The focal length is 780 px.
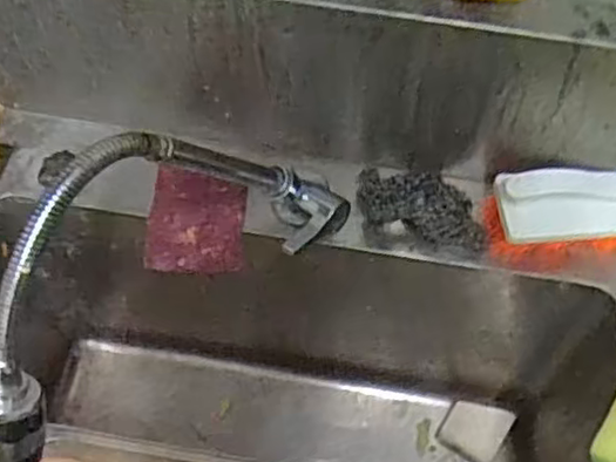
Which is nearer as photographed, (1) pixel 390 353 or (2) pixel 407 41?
(2) pixel 407 41

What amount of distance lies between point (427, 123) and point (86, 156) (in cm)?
28.4

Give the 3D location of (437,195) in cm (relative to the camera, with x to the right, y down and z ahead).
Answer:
(10.5, -2.9, 63.6)

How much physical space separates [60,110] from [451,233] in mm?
349

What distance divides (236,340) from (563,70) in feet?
1.610

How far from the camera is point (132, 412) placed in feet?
2.840

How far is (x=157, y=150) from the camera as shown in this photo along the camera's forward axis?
0.457 meters

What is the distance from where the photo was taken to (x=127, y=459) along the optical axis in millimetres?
779

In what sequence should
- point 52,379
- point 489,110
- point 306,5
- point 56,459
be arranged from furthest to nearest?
point 52,379 > point 56,459 > point 489,110 > point 306,5

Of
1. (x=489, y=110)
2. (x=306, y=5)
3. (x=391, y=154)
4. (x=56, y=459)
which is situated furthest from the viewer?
(x=56, y=459)

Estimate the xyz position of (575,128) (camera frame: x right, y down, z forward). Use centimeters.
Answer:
(20.2, -7.8, 58.4)

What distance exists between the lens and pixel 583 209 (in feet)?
1.940

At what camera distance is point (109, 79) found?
2.092 ft

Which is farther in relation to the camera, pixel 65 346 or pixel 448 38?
pixel 65 346

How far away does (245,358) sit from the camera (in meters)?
0.894

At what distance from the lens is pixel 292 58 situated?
0.572 meters

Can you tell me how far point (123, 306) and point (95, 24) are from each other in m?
0.350

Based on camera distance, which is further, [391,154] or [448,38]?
[391,154]

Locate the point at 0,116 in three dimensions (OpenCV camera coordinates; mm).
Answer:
(-262, -98, 677)

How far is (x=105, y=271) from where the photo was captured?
79.5cm

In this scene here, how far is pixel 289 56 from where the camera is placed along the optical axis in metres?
0.572

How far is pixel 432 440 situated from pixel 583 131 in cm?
40.0

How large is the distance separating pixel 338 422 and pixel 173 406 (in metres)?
0.184
